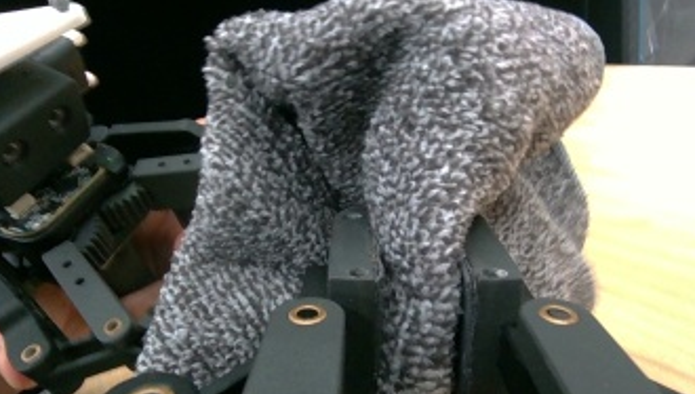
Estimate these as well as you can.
What distance separates the cloth at <396, 152> from the camera?
Options: 0.083 m | 0.050 m | 0.137 m
0.083 m
Find the real distance, not the image one, between the surface at <411, 116> and the surface at <224, 194>.
Options: 0.087 m | 0.019 m | 0.186 m | 0.041 m
0.041 m
How far is it from the surface at <668, 243> over to the cloth at <396, 152>?
Options: 0.148 m | 0.259 m | 0.452 m | 0.789 m
0.259 m
